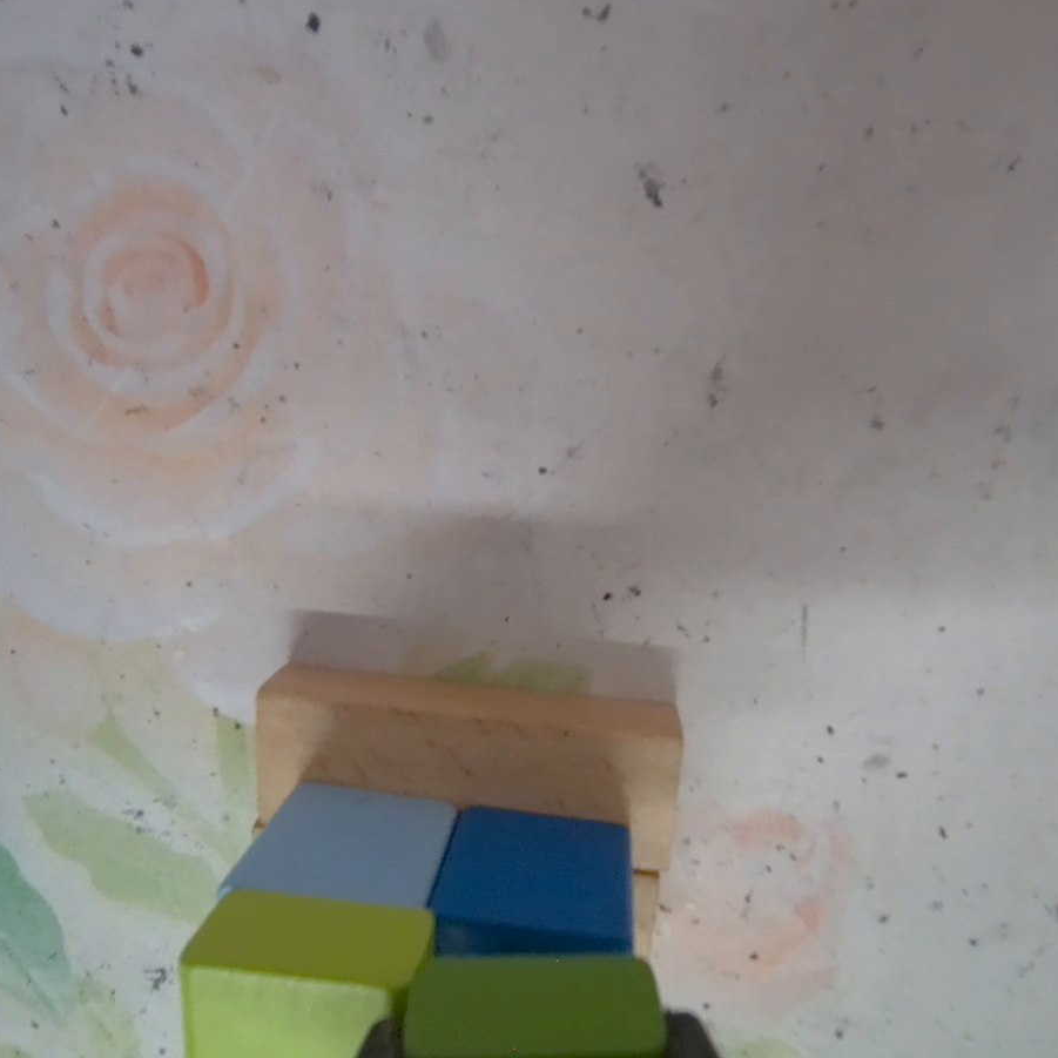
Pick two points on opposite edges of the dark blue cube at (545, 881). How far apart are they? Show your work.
Real span: about 3.0 cm
Edge pixels: (436, 881), (632, 881)
Apparent span = 632 - 436 = 196 px
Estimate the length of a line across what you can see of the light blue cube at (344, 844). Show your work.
Real span: about 3.0 cm
Edge pixels: (256, 839), (445, 850)
Apparent span = sqrt((445 - 256)^2 + (850 - 839)^2) = 189 px
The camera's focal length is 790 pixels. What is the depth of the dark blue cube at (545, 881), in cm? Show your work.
Depth = focal length * real span / apparent span = 790 * 3.0 / 196 = 12.1 cm
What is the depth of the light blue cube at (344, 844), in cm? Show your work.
Depth = focal length * real span / apparent span = 790 * 3.0 / 189 = 12.5 cm
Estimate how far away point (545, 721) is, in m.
0.136
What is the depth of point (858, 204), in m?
0.124
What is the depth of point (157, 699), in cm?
15.7
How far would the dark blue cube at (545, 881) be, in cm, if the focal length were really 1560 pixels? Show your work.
Depth = focal length * real span / apparent span = 1560 * 3.0 / 196 = 23.9 cm
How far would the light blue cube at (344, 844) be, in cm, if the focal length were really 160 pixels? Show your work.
Depth = focal length * real span / apparent span = 160 * 3.0 / 189 = 2.5 cm
